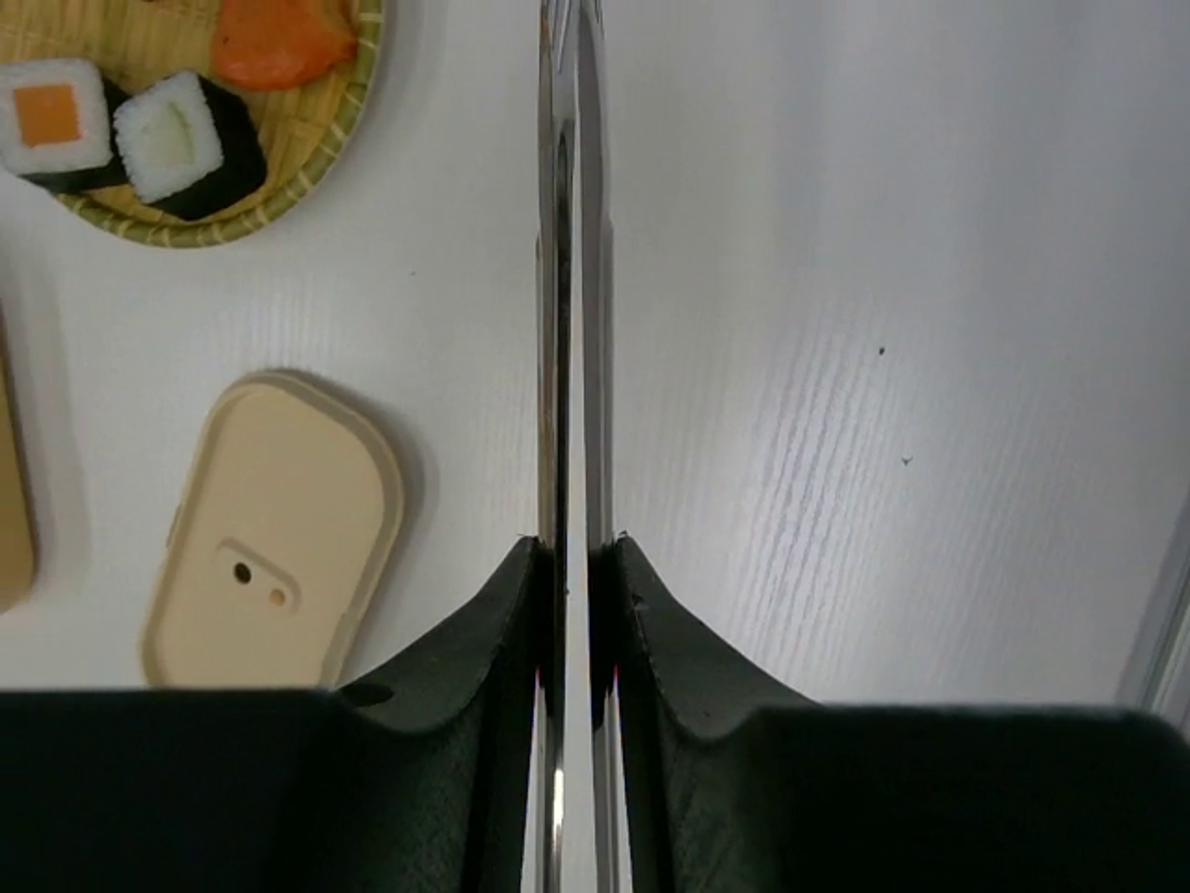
> How wide is the sushi roll at (188, 140) from the gripper's point of view? No need to be exact.
Close to 5 cm.
> Tell me how far into the scene the woven plate sits, measured from the camera. No need to be exact.
28 cm, roughly.
